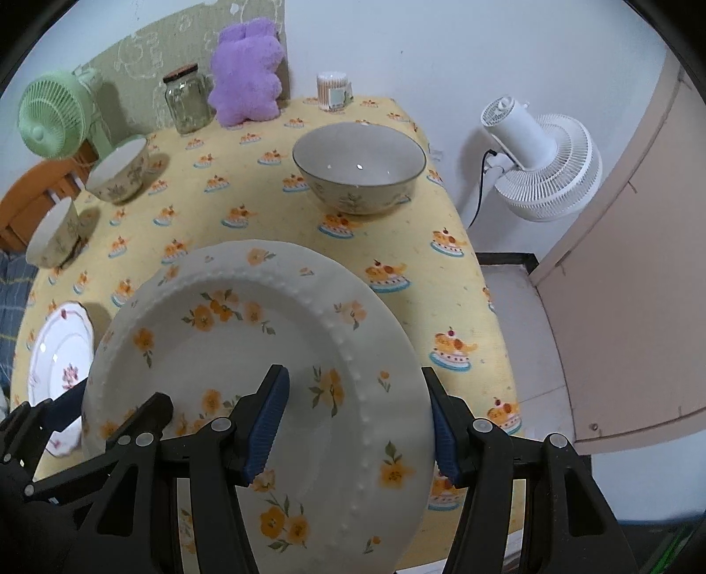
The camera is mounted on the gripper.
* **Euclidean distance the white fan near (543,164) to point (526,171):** 1.9 inches
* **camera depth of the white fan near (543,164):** 15.7 inches
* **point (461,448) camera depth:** 2.7 inches
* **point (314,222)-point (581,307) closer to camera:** point (314,222)
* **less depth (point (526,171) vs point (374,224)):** point (374,224)
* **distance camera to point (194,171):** 12.9 inches
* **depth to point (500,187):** 20.0 inches
